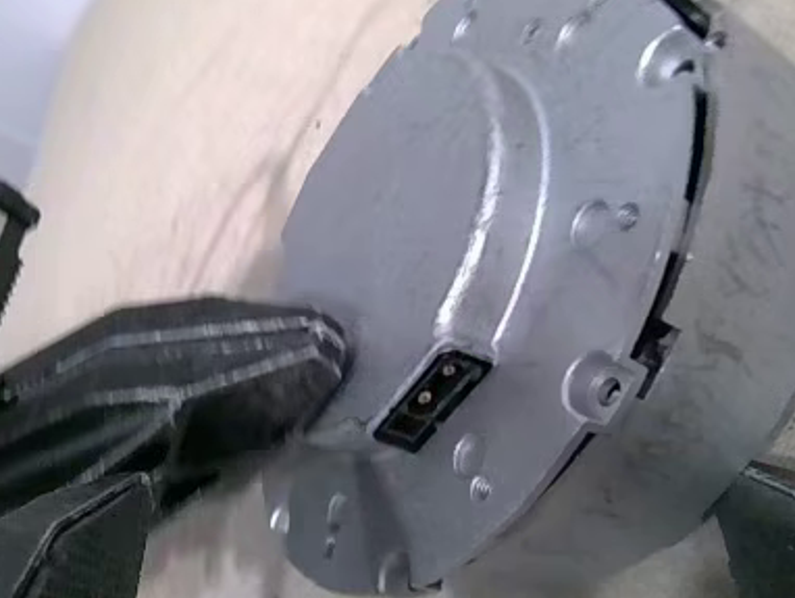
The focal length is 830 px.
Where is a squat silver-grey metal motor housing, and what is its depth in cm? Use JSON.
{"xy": [567, 228], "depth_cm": 9.0}
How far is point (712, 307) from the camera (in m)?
0.083
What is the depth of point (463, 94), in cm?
10.5
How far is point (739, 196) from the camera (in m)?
0.083
